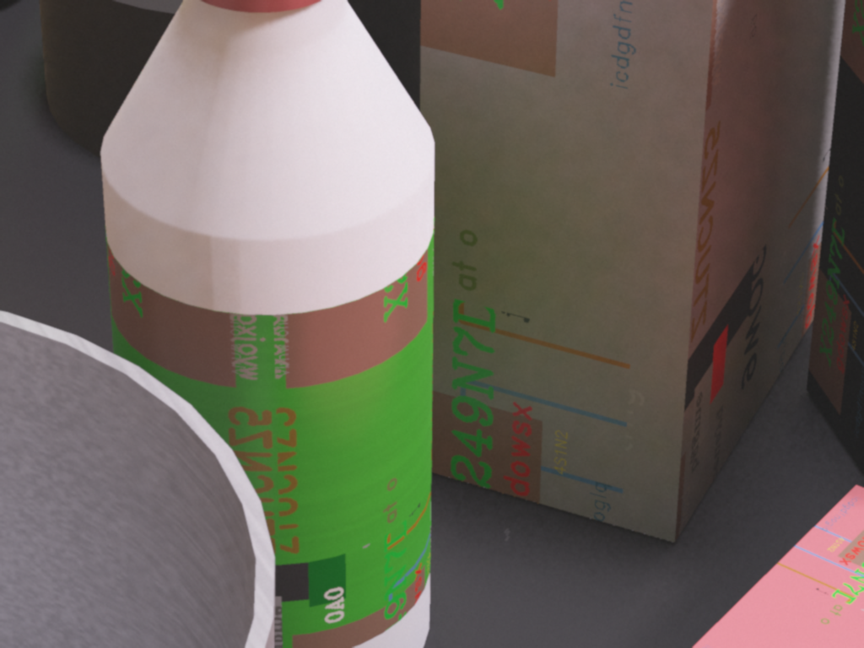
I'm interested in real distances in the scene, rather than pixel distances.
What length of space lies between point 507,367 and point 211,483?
0.132m

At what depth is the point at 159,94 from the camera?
1.721 ft

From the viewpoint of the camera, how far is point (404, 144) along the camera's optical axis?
0.532 meters

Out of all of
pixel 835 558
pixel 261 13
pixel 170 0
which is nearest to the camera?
pixel 261 13

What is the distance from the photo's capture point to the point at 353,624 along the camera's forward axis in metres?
0.574

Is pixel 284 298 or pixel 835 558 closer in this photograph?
pixel 284 298

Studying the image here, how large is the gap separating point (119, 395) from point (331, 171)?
0.054 meters

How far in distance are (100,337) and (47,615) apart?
13.8cm

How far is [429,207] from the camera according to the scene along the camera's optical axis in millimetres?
543

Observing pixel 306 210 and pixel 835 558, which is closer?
pixel 306 210

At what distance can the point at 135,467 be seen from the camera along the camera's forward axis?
0.525 meters

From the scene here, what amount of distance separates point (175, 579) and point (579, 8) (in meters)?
0.134

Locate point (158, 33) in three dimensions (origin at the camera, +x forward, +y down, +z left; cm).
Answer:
(72.1, -7.1, 6.7)

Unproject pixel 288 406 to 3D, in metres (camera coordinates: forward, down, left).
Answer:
(0.539, 0.015, 0.026)

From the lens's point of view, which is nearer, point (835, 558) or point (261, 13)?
point (261, 13)

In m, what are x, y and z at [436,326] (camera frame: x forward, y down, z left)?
(0.624, 0.001, -0.001)

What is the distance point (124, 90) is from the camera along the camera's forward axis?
2.413ft

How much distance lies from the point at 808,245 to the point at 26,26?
247 millimetres

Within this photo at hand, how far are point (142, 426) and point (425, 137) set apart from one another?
0.248 ft

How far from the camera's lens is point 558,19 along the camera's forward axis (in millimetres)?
570

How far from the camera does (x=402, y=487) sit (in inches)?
22.27

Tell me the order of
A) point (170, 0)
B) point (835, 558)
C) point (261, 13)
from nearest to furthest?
point (261, 13) < point (835, 558) < point (170, 0)

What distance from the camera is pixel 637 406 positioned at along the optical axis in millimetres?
612
